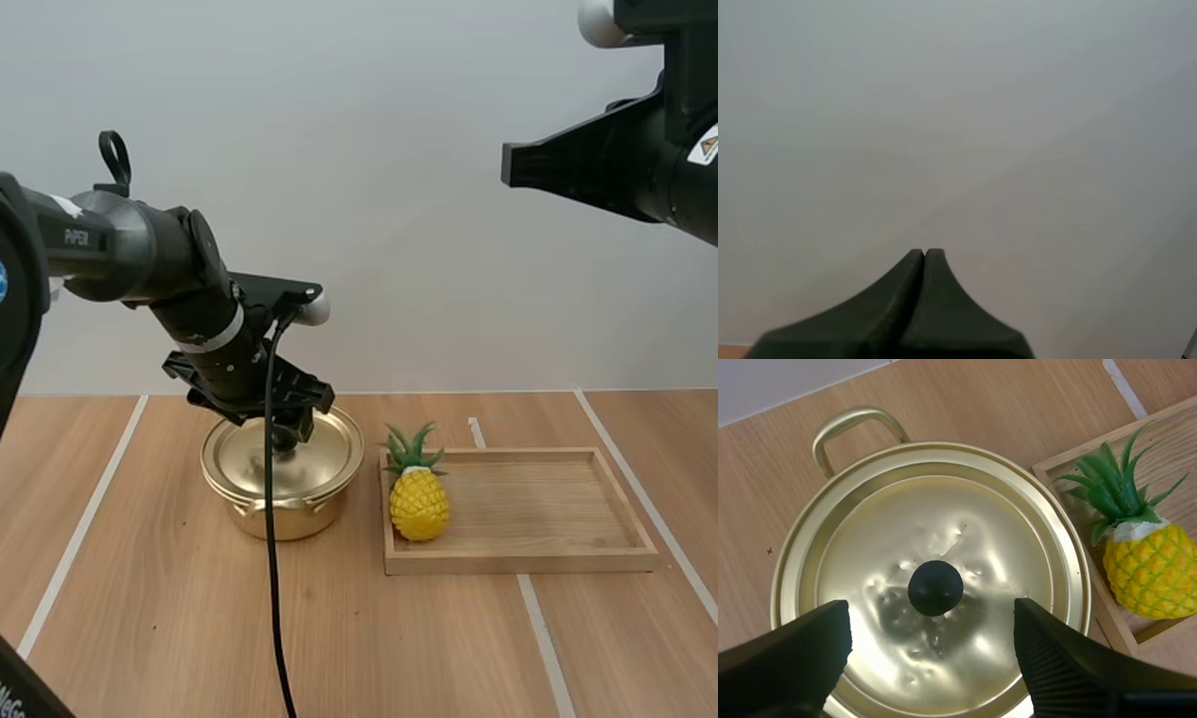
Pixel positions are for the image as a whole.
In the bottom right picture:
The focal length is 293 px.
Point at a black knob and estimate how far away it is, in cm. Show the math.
Position in the image: (935, 589)
Edge pixels: (935, 560), (935, 616)
Size in pixels = 616 - 560 = 56 px
Physical size: about 2.9 cm
Depth = focal length * physical size / size in pixels = 293 * 2.9 / 56 = 15.2 cm
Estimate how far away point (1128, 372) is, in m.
0.28
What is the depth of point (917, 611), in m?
0.15
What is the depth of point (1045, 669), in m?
0.08
